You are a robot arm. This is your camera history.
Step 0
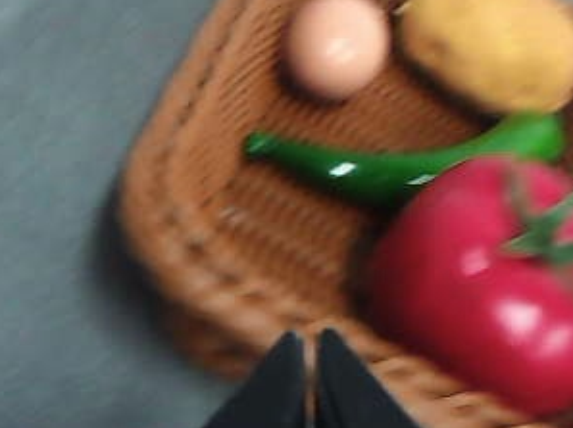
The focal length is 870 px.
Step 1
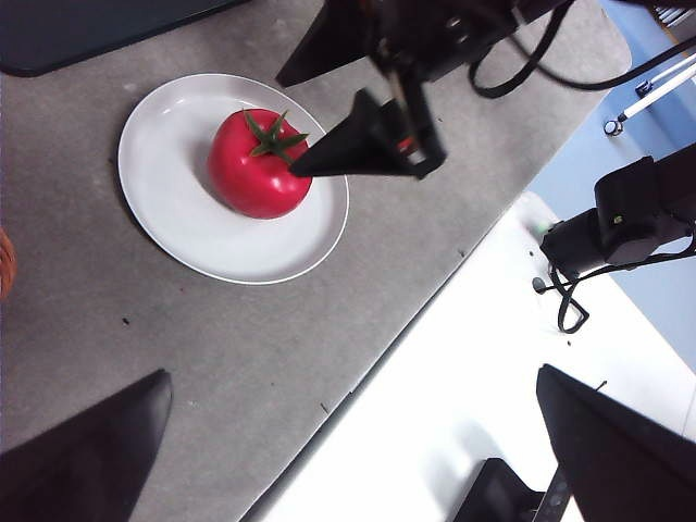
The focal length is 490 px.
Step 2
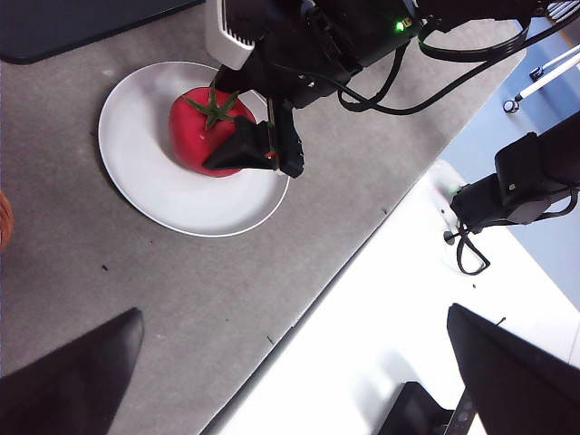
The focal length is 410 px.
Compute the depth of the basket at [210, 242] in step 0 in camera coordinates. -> Measured from the camera, the basket at [210, 242] in step 0 is 22.5cm away.
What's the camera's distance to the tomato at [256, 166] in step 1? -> The range from the camera to the tomato at [256, 166] in step 1 is 36.7cm.
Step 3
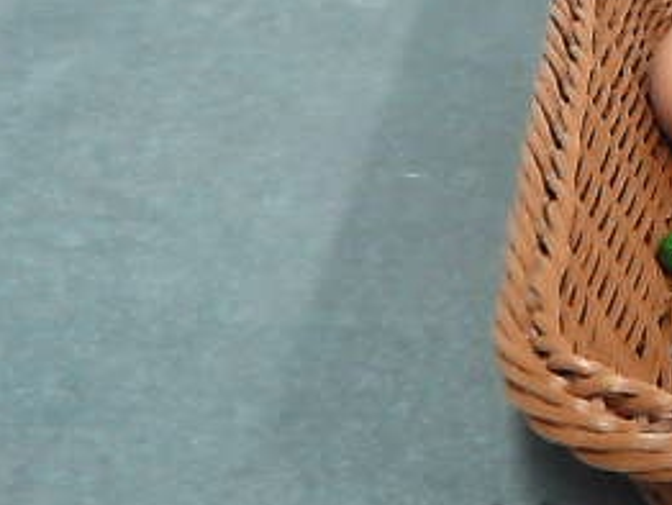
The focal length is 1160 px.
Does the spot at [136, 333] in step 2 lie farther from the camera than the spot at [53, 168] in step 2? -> no
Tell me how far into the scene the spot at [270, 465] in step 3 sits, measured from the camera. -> From the lens, the spot at [270, 465] in step 3 is about 27.9cm away.
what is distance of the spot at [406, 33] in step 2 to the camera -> The range from the camera to the spot at [406, 33] in step 2 is 26.9cm.
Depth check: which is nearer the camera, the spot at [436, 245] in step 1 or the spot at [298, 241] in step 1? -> Measured from the camera, the closer of the spot at [436, 245] in step 1 and the spot at [298, 241] in step 1 is the spot at [298, 241] in step 1.
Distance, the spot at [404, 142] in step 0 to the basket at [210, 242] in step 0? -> The real-world distance between the spot at [404, 142] in step 0 and the basket at [210, 242] in step 0 is approximately 18.3cm.
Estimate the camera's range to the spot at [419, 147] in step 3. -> The spot at [419, 147] in step 3 lies at roughly 38.3cm from the camera.
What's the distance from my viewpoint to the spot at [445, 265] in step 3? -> The scene depth at the spot at [445, 265] in step 3 is 33.2cm.
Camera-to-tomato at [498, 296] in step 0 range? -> The camera's distance to the tomato at [498, 296] in step 0 comes out to 24.9cm.
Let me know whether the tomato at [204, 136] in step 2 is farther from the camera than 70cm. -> no
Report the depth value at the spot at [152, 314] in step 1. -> The distance between the lens and the spot at [152, 314] in step 1 is 35.1cm.
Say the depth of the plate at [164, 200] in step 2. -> The plate at [164, 200] in step 2 lies at roughly 38.1cm from the camera.
